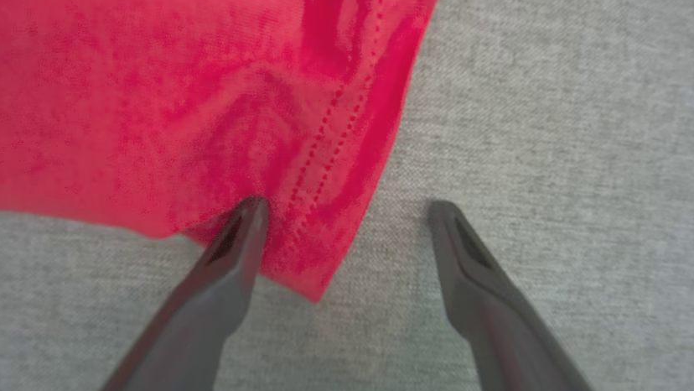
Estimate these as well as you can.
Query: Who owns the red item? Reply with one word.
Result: Unknown
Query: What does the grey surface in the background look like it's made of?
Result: It looks like woven fabric.
Query: What's the camera's distance to pixel <275, 31>? [inches] Tell me briefly.
Result: 3.7 in from the camera.
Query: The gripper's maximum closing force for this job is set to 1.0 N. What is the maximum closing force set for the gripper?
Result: 1.0 N
Query: Depth to the garment located at <48, 39>, please. [inches] Answer in a sentence.
Result: I'd estimate 3.5 in.
Query: Pixel <165, 382> is how far from the camera? [inches] Tell me briefly.
Result: 2.4 in or so.
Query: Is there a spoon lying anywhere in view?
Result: No, there isn't.
